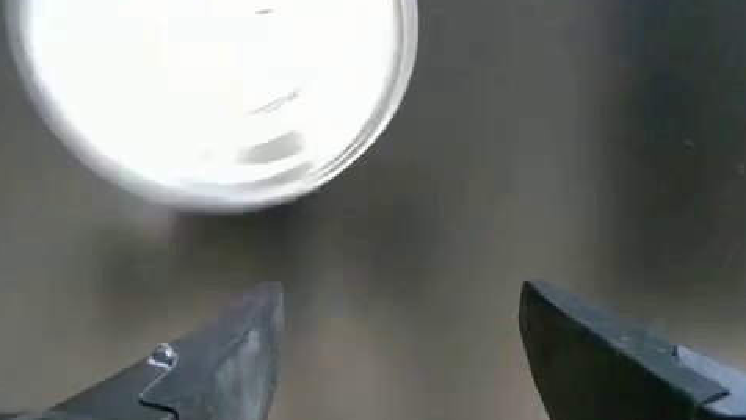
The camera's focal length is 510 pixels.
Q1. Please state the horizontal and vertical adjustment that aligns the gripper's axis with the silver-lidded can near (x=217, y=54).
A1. left by 2.2 inches and up by 1.9 inches

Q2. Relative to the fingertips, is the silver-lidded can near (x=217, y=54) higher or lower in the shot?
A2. higher

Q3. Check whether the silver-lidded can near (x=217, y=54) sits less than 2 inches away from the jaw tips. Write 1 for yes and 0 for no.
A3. 0

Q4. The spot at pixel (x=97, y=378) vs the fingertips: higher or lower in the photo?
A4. lower

